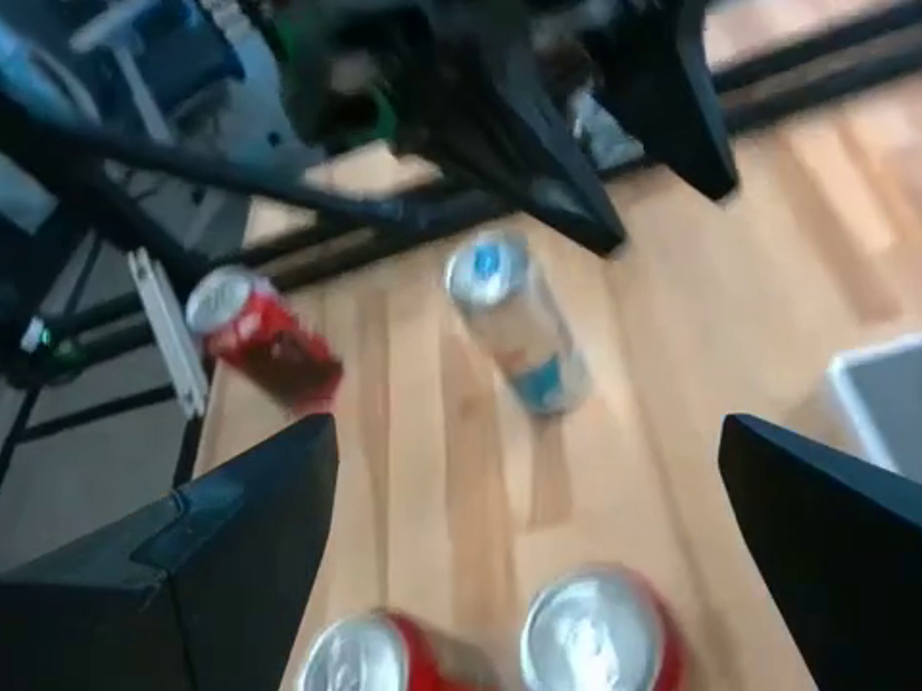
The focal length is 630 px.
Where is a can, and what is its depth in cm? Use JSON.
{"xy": [496, 285], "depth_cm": 33.3}
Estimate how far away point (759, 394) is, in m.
0.384
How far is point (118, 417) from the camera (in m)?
2.005
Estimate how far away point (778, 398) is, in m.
0.378
